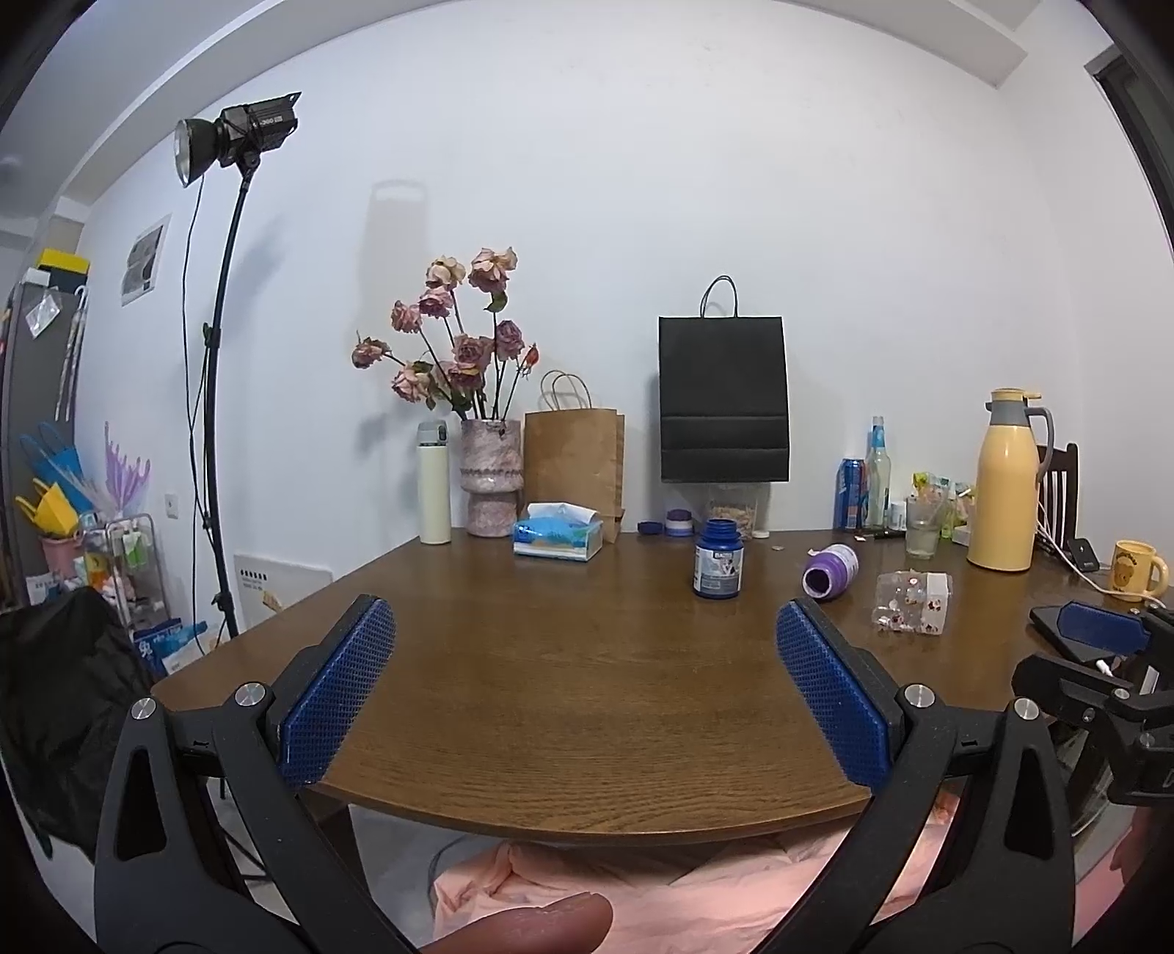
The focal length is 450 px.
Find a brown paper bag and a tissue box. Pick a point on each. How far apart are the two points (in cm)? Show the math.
Brown paper bag: at (572, 448), depth ≈ 91.7 cm
Tissue box: at (564, 531), depth ≈ 74.8 cm
Offset in the image plane ≈ 14.5 cm
Depth offset = 91.7 - 74.8 = 16.9 cm
Straight-line distance = √(offset in the image plane² + depth offset²) = √(14.5² + 16.9²) = 22.3 cm
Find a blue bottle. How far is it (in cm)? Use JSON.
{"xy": [719, 548], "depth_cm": 55.4}
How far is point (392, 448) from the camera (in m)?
1.022
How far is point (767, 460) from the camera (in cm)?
81.7
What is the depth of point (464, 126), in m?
0.945
